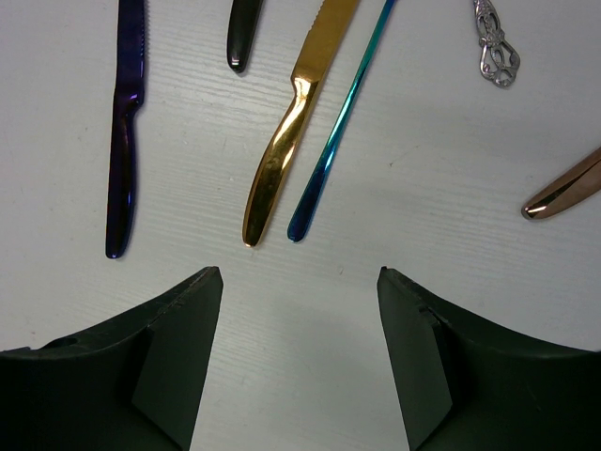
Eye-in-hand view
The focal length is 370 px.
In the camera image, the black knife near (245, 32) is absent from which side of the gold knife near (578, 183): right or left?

right

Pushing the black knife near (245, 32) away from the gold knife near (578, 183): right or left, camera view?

left

